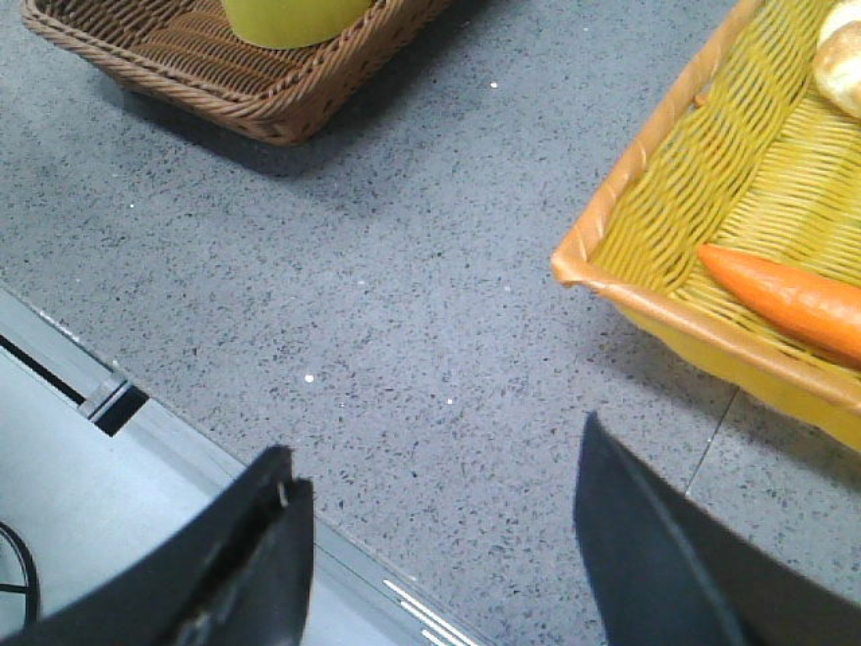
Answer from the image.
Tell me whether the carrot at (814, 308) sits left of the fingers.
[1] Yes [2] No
2

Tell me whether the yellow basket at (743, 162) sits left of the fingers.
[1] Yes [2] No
2

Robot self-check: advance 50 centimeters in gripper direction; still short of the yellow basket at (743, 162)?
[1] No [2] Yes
1

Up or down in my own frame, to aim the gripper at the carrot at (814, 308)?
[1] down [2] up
1

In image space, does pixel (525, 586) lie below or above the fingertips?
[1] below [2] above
1

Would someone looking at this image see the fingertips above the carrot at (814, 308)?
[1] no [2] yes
1

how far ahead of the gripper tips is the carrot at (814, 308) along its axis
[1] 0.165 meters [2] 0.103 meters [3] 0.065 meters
1

